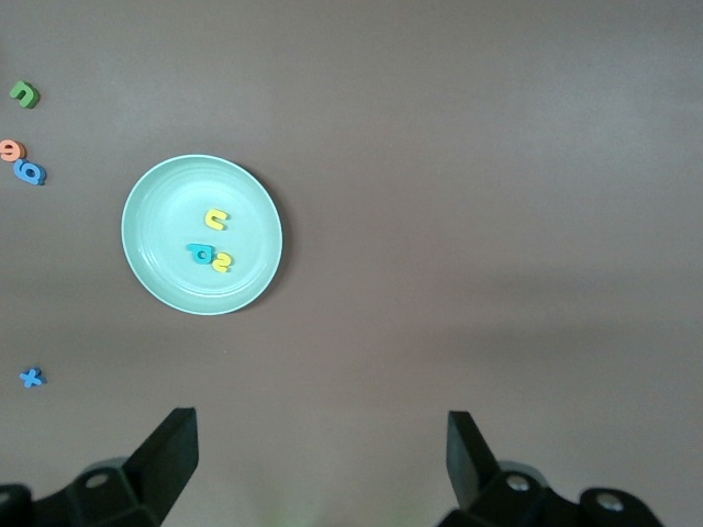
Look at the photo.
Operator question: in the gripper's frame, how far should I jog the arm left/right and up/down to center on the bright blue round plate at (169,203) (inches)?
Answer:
Move the gripper 8.5 inches left and 3.7 inches up.
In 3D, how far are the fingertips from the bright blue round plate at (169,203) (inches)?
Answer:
Close to 17.7 inches.
